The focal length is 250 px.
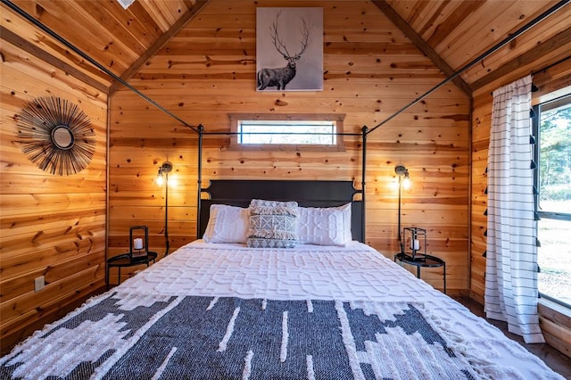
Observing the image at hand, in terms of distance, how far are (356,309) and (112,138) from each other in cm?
319

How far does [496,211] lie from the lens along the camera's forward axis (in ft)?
7.54

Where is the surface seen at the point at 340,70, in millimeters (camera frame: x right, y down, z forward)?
(632, -1382, 2934)

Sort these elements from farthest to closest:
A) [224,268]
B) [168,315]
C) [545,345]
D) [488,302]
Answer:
[488,302]
[545,345]
[224,268]
[168,315]

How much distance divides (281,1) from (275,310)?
3.27 metres

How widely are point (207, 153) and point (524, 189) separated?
9.94 feet

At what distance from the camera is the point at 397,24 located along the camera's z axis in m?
2.87

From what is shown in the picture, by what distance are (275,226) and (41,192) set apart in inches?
80.0

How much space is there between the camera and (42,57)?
2146mm

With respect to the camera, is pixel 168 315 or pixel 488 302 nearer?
pixel 168 315

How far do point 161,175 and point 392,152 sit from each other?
2628 mm

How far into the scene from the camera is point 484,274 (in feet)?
8.71

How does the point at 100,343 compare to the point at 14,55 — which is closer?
the point at 100,343

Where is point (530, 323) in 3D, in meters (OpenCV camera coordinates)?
(1.96, 1.07, 2.04)

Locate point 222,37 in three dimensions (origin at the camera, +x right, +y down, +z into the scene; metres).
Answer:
(-0.73, -1.77, 2.96)

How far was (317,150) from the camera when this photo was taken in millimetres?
2924

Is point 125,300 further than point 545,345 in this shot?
No

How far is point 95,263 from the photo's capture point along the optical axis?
2.81 metres

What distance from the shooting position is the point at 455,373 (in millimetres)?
712

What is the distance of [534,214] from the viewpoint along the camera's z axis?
6.84ft

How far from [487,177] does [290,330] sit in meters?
2.61

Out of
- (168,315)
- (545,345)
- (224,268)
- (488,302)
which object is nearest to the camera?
(168,315)

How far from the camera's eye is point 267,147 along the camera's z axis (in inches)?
115
